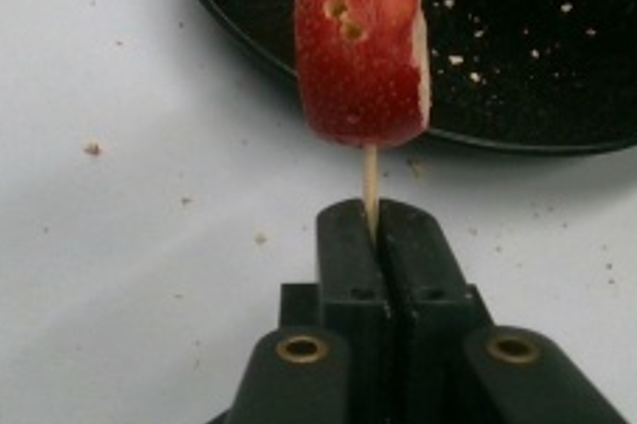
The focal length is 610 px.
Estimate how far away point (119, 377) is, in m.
0.140
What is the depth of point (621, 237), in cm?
18.8
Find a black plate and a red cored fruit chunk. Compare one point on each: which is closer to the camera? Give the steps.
Black plate: at (573, 29), depth ≈ 23.3 cm
Red cored fruit chunk: at (360, 18), depth ≈ 7.9 cm
Depths: 7.9 < 23.3
Closer to the camera: red cored fruit chunk
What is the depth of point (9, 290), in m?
0.148
